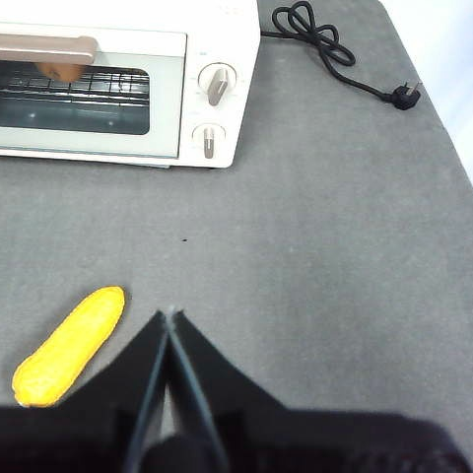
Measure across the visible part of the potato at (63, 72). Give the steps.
Real size ≈ 3.7 cm
Edges: (42, 72), (81, 72)
Size in pixels = 81 - 42 = 39 px
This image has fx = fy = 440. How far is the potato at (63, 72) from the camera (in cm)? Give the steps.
Distance = focal length * real size / size in pixels = 440 * 3.7 / 39 = 41.7 cm
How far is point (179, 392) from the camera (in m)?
0.10
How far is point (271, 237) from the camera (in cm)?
51.6
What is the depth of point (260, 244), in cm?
51.1
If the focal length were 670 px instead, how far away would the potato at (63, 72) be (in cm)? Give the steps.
Distance = focal length * real size / size in pixels = 670 * 3.7 / 39 = 63.6 cm
